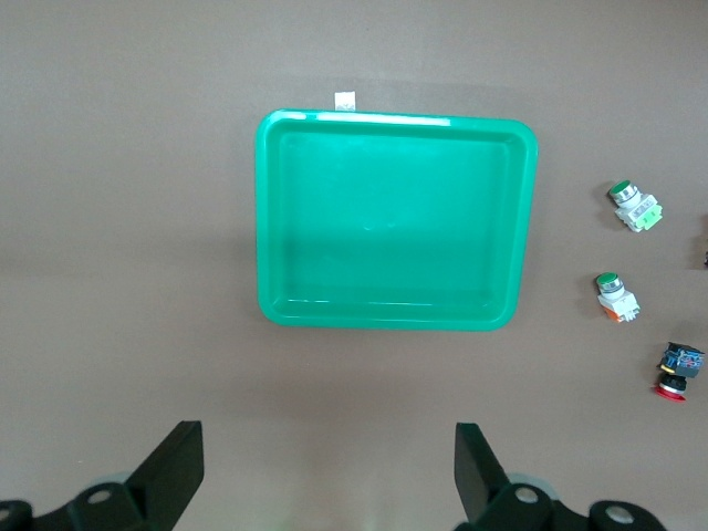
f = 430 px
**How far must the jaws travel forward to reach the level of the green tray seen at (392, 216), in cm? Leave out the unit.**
39

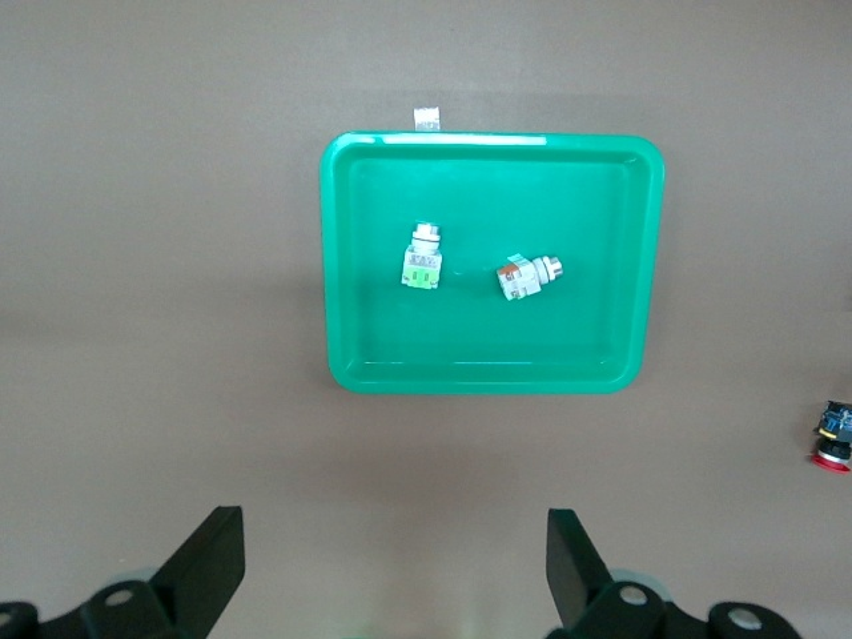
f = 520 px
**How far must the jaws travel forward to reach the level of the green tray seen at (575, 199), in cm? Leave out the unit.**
38

